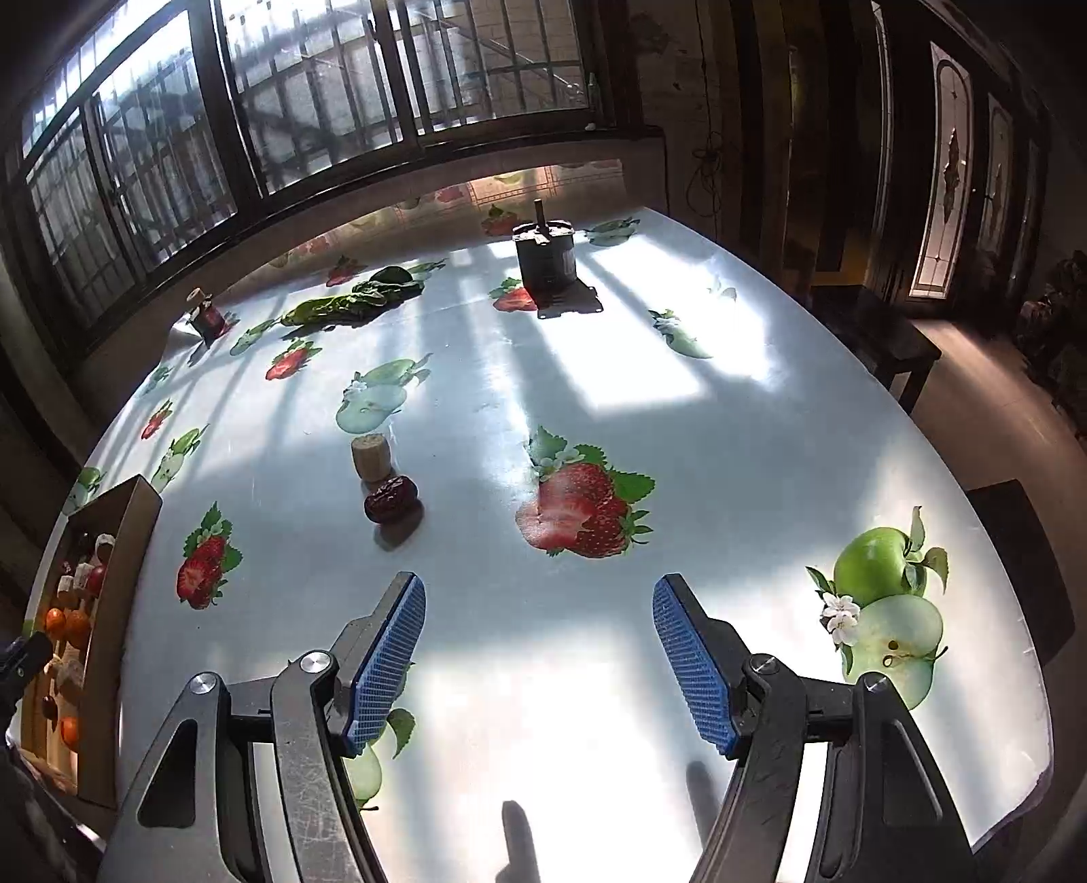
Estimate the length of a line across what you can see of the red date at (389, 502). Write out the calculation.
Real size ≈ 3.3 cm
Opposite edges: (367, 518), (416, 485)
Size in the image = √((416 - 367)² + (518 - 485)²) = 59 px
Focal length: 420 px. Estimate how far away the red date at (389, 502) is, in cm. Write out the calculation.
Distance from the camera = focal length · real size / size in the image = 420 · 3.3 / 59 = 23.5 cm
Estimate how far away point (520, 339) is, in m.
0.330
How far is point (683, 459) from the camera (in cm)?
22.2
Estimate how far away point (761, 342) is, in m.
0.255
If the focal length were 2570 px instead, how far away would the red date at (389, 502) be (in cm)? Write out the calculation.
Distance from the camera = focal length · real size / size in the image = 2570 · 3.3 / 59 = 143.7 cm
